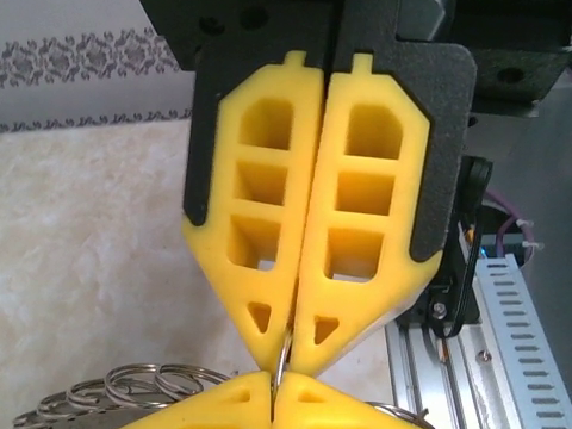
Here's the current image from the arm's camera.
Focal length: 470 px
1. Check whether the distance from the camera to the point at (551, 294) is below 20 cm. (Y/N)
N
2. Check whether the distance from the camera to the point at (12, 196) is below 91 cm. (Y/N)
Y
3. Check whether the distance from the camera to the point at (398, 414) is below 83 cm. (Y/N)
Y
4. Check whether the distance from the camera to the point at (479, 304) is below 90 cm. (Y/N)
Y
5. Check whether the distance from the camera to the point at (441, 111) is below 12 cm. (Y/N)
Y
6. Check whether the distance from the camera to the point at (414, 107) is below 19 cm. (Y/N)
Y
